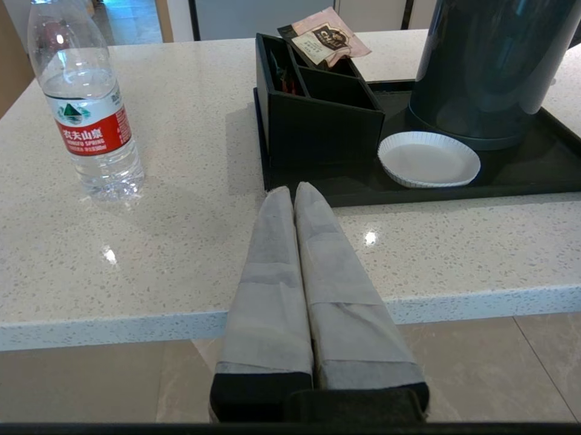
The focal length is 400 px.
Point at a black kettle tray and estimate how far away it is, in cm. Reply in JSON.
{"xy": [553, 165], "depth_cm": 42.9}
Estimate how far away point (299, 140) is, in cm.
41.3
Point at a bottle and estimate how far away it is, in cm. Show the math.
Pixel: (66, 43)
Endpoints: (50, 108), (119, 87)
Size in the image = √((119 − 50)² + (108 − 87)²) = 72 px
Actual size ≈ 6.0 cm
Distance from the camera = focal length × actual size / size in the image = 400 × 6.0 / 72 = 33.3 cm
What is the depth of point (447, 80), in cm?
42.9
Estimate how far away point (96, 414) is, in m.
0.692
